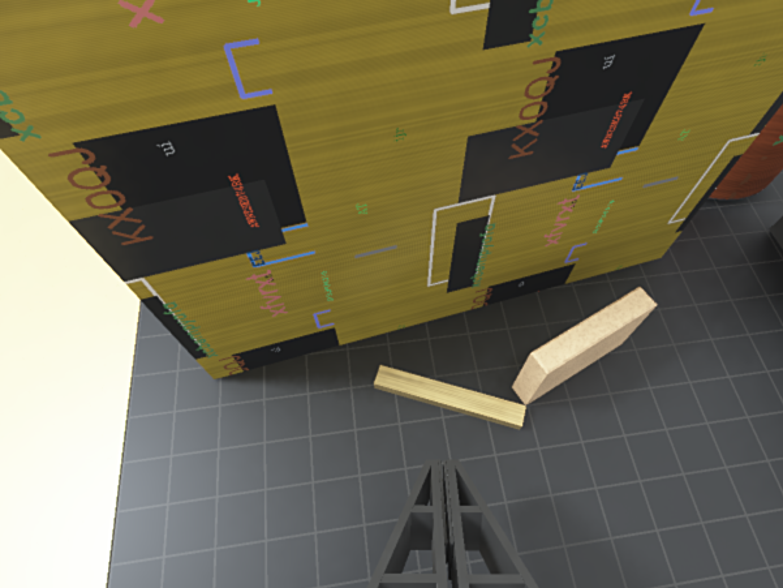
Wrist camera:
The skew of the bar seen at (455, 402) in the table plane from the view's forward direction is 70°.
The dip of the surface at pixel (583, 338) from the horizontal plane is 1°.
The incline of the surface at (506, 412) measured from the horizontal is 1°.
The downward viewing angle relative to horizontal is 60°.
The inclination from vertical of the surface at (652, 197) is 0°.
